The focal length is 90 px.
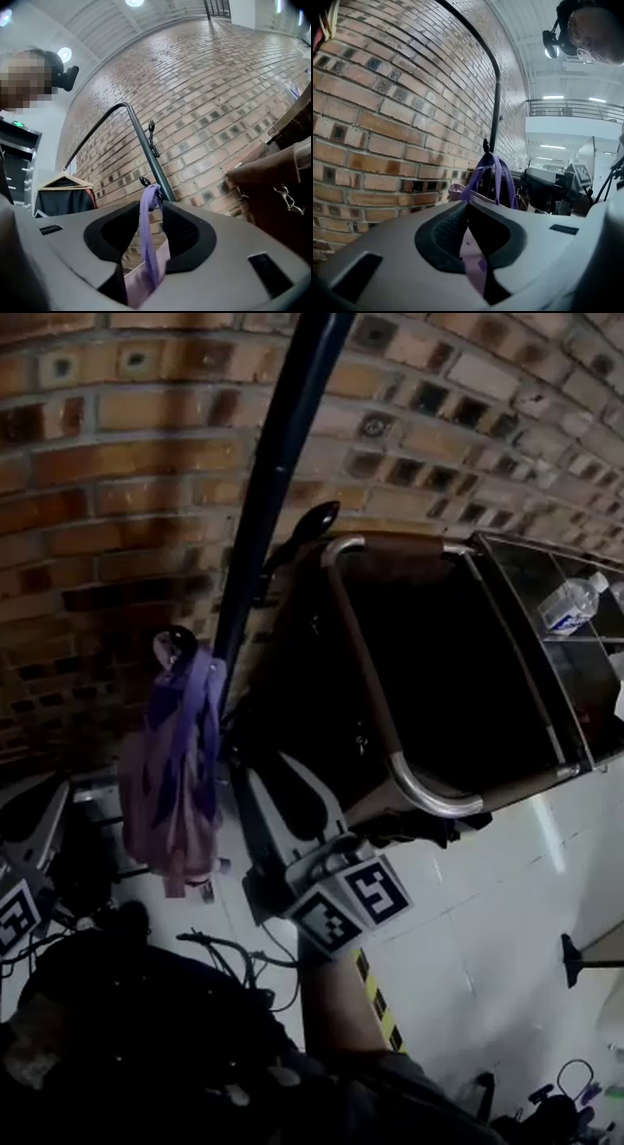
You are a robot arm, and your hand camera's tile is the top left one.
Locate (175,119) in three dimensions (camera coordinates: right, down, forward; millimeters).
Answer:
(119, -211, 510)

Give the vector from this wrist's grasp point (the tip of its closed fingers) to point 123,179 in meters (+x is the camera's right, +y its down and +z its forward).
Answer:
(-0.193, 0.101, 0.453)

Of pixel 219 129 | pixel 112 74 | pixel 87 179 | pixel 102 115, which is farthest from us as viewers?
pixel 112 74

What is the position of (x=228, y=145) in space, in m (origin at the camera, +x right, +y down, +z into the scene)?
(0.340, -0.047, 0.368)

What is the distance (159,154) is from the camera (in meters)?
0.498

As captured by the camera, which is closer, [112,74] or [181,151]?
[181,151]

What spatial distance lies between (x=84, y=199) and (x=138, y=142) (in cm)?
61.9

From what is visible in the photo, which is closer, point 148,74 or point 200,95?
point 200,95

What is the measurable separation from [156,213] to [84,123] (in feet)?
4.770

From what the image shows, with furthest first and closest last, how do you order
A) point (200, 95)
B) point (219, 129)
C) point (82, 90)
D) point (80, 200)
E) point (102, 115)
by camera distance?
point (82, 90) → point (102, 115) → point (80, 200) → point (200, 95) → point (219, 129)

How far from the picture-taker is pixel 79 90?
2448mm

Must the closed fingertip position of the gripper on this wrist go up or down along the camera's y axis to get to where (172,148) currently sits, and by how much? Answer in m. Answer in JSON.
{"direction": "up", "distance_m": 0.090}

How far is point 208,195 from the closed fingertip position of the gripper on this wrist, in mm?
369

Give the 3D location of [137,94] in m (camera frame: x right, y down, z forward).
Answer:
(-0.163, -0.549, 0.727)

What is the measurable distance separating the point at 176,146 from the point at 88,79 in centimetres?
427.4

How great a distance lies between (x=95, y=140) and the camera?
0.821m

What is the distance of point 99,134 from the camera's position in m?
0.814

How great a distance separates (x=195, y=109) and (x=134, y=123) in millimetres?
383

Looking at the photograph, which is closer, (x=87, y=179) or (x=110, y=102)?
(x=87, y=179)

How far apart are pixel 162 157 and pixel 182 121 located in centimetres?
23.0

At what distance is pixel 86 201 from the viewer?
21.99 inches

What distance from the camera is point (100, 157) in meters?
0.716

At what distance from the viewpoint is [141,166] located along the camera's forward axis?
1.727 ft

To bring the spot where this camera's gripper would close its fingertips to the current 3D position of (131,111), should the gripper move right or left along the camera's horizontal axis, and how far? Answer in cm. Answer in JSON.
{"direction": "left", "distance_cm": 8.5}

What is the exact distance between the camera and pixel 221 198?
32.9cm

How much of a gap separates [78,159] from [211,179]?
4.234 ft

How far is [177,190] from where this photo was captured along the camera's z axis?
0.414 m
